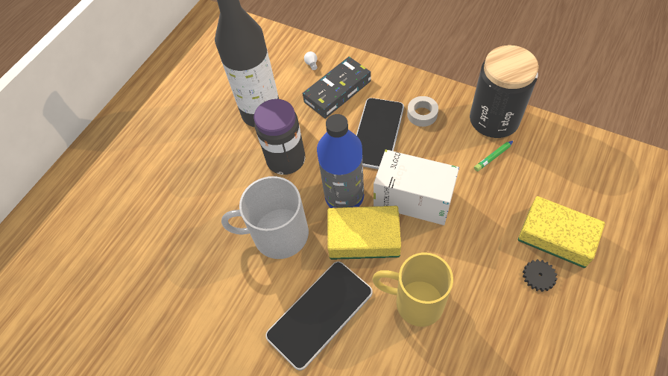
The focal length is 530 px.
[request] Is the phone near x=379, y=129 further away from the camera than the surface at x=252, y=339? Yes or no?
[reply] Yes.
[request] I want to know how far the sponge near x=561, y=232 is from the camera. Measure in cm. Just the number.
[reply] 78.6
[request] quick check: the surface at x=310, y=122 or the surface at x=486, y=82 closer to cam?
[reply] surface at x=486, y=82
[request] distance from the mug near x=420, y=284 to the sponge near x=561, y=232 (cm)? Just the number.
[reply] 22.2
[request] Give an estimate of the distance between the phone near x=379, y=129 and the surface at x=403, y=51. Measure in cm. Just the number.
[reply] 117.9
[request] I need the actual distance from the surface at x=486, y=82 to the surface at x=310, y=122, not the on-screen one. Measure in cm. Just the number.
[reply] 31.6
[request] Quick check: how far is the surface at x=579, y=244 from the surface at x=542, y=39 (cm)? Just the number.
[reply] 145.5
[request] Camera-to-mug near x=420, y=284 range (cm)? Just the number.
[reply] 79.6
